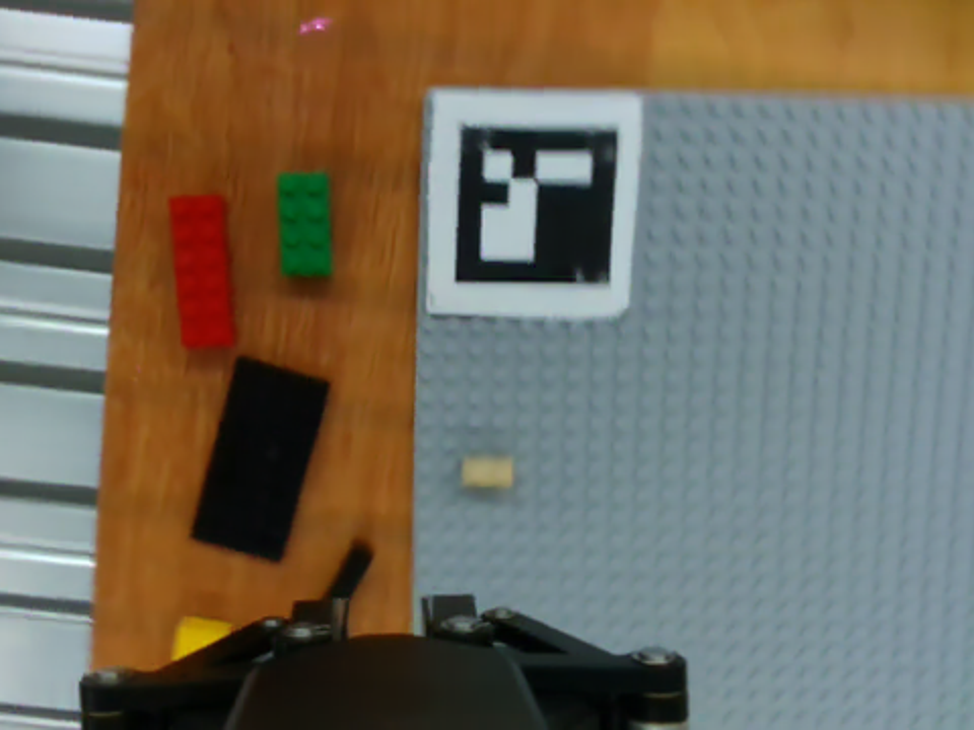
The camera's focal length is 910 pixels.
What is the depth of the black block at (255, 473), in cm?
31.0
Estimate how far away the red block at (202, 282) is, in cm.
28.5
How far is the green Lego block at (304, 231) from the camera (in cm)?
28.0
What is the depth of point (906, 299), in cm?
29.6
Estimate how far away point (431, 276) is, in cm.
29.6
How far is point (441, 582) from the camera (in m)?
0.310
